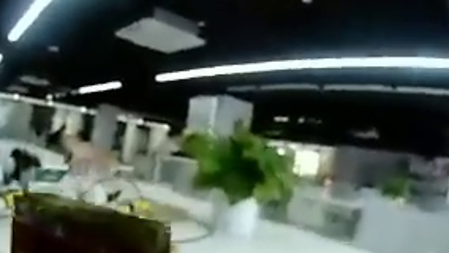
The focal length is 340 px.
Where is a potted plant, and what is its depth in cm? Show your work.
Pixel: (239, 166)
Opposite edges: (206, 188), (290, 161)
Size in pixels = √((290 - 206)² + (188 - 161)²) = 88 px
True size ≈ 26.8 cm
Distance = focal length × true size / size in pixels = 340 × 26.8 / 88 = 103.5 cm
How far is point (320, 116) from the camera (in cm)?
553.0
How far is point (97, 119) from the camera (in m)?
5.836
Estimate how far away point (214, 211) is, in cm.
107.9
